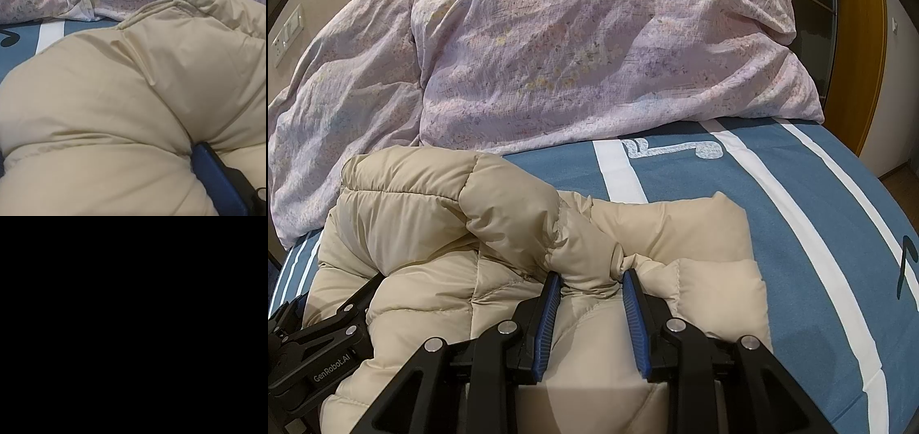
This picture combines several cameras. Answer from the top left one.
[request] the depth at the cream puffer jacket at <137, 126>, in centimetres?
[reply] 8.8 centimetres, roughly.
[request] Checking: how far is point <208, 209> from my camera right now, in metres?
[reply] Maybe 0.083 metres.
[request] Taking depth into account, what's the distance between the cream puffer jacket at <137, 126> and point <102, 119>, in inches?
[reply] Roughly 0.5 inches in a straight line.
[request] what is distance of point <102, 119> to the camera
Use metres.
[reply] Estimated at 0.083 metres.
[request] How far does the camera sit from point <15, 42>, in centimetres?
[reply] About 21.5 centimetres from the camera.
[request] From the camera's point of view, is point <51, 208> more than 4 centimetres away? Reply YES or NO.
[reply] YES
